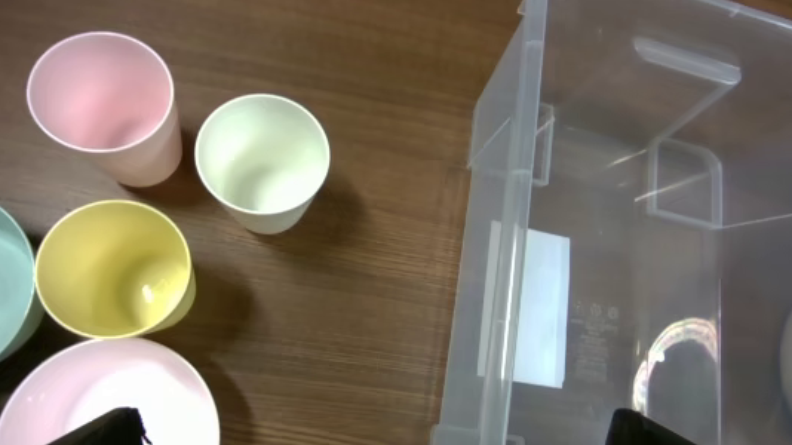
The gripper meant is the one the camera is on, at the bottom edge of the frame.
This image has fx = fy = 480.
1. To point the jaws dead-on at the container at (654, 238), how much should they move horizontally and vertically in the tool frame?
24.1 centimeters right, 9.2 centimeters down.
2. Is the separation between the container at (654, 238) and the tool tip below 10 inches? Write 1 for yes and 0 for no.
0
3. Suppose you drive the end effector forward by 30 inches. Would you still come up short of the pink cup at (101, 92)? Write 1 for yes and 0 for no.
0
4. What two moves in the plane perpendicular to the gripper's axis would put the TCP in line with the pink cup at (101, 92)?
18.4 centimeters left, 3.4 centimeters up.
